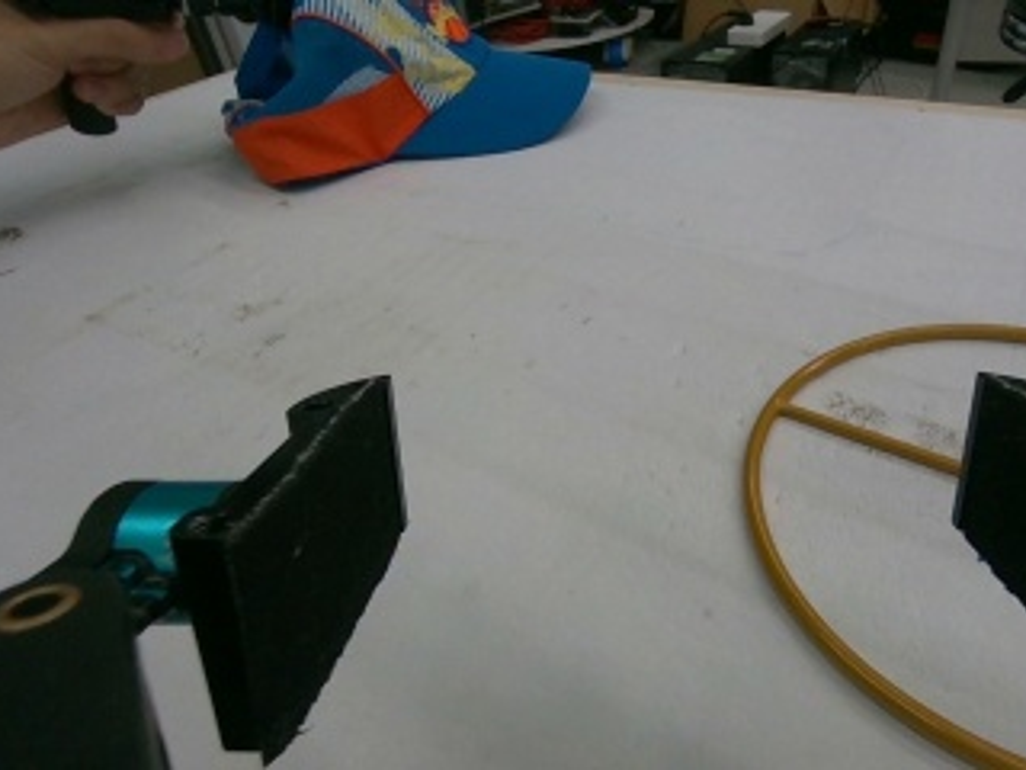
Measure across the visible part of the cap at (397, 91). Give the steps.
Real span ≈ 21.6 cm
Endpoints: (238, 91), (585, 91)
Apparent span = 585 - 238 = 347 px
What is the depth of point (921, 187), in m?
0.340
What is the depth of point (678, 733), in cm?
15.0
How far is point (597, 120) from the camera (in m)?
0.456
